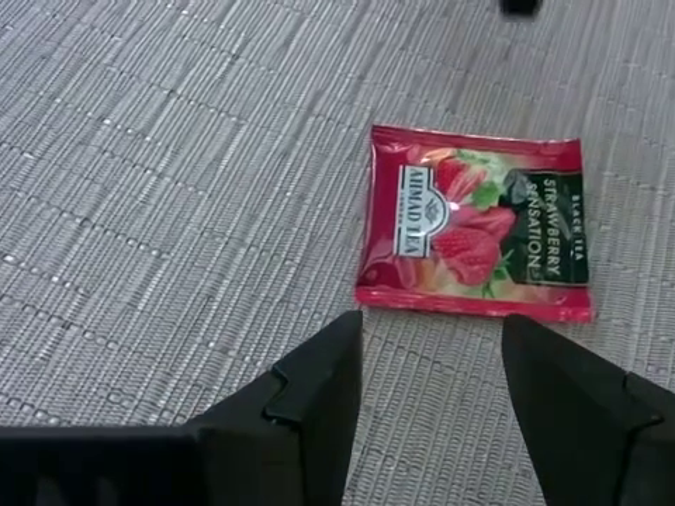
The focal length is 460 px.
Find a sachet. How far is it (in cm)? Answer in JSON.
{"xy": [474, 242], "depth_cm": 15.9}
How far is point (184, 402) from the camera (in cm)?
13.6
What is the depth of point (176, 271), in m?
0.149
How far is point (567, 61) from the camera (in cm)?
19.3
